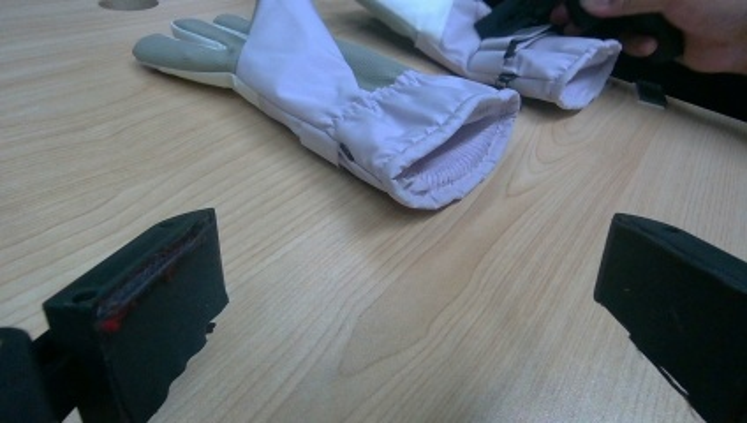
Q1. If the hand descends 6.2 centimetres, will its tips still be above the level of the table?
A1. No.

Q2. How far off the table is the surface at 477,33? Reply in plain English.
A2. The surface at 477,33 is 2.8 centimetres above the table.

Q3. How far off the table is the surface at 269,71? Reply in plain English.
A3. Measured up from the table, the surface at 269,71 is at 3.2 centimetres.

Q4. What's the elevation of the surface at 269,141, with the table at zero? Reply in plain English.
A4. The surface at 269,141 is 0.0 centimetres above the table.

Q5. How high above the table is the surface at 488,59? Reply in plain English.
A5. Relative to the table, the height of the surface at 488,59 is 2.0 centimetres.

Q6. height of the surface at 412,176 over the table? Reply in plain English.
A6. Measured up from the table, the surface at 412,176 is at 1.7 centimetres.

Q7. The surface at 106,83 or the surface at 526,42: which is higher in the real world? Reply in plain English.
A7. Of the surface at 106,83 and the surface at 526,42, the surface at 526,42 is higher.

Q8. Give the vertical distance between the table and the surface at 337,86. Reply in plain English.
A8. Relative to the table, the height of the surface at 337,86 is 3.3 centimetres.

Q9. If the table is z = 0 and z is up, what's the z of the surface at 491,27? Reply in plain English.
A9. Measured up from the table, the surface at 491,27 is at 3.4 centimetres.

